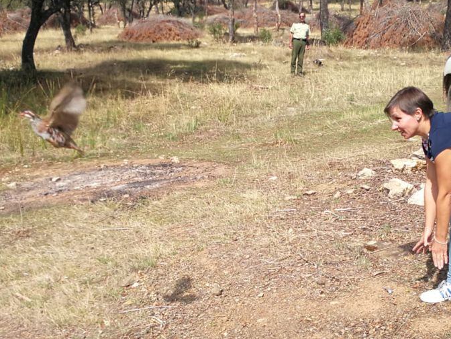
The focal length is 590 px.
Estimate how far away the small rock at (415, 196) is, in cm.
514.1
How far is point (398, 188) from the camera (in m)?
5.363
